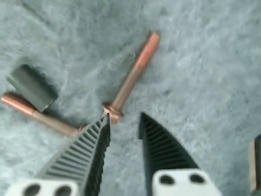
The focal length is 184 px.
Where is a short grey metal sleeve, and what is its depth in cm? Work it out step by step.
Pixel: (30, 86)
Edges: (23, 96), (43, 76)
Span in the image = √((43 − 23)² + (96 − 76)²) = 28 px
Real span ≈ 2.1 cm
Depth = focal length × real span ÷ span in the image = 184 × 2.1 ÷ 28 = 13.8 cm
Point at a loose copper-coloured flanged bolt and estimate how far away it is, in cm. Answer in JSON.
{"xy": [133, 77], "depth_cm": 13.8}
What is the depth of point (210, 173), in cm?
16.4
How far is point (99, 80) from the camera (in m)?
0.141
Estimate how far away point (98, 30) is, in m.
0.130
